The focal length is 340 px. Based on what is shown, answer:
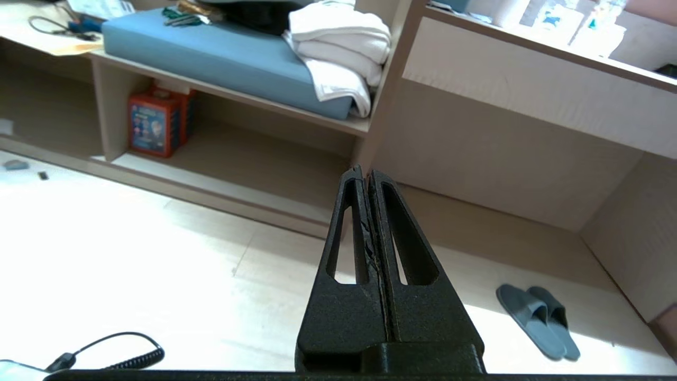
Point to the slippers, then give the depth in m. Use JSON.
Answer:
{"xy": [537, 320], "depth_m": 1.102}

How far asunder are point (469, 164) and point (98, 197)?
1.44m

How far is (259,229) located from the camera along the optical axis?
3.776 ft

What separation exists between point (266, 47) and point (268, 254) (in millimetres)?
637

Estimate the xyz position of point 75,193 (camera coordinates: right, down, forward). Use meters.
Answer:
(-0.835, 0.010, 1.061)

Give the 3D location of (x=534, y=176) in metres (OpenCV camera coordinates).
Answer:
(0.875, -0.065, 1.546)

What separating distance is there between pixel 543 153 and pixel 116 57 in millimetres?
1615

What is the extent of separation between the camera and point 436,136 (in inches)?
58.86

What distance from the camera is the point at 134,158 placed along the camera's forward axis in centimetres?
116.2

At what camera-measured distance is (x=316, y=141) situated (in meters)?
1.52

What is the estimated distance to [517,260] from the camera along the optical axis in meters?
1.38

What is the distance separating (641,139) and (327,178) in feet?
3.20

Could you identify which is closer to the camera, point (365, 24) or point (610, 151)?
point (365, 24)

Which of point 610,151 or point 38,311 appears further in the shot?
point 610,151

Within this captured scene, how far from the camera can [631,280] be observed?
1.35 meters

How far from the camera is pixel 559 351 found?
1.03m

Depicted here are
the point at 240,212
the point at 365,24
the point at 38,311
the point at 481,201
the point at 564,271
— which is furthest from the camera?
the point at 481,201

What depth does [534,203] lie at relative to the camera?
1.62 metres
